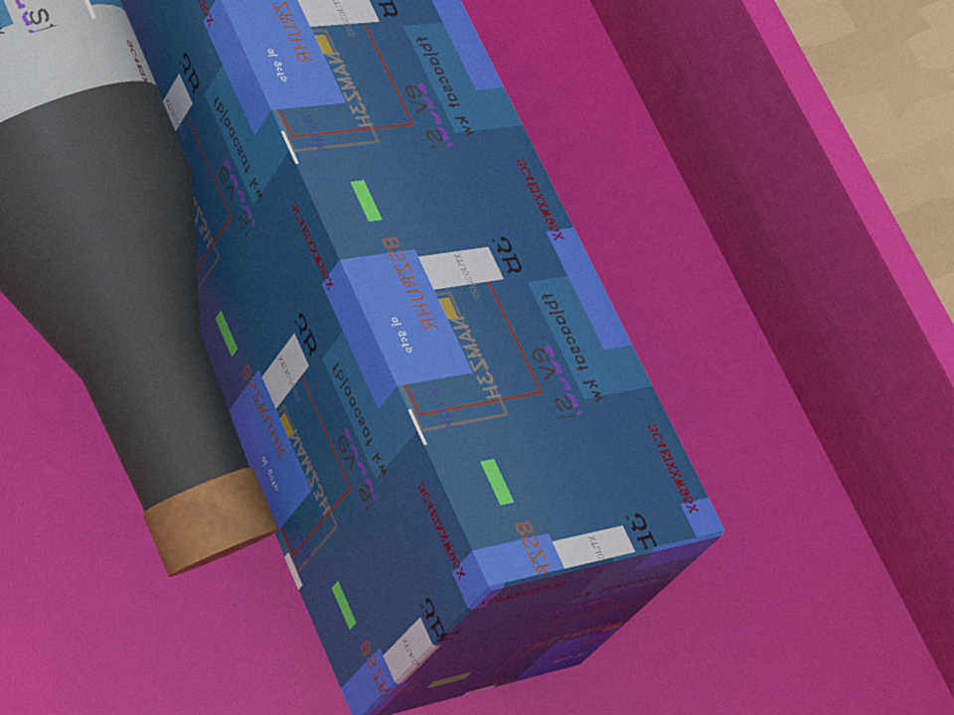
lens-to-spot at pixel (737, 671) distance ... 670 mm.
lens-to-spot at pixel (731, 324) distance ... 709 mm.
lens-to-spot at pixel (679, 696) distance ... 667 mm.
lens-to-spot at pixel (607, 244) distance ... 718 mm.
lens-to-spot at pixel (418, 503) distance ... 593 mm.
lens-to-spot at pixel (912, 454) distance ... 622 mm.
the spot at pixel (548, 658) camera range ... 651 mm.
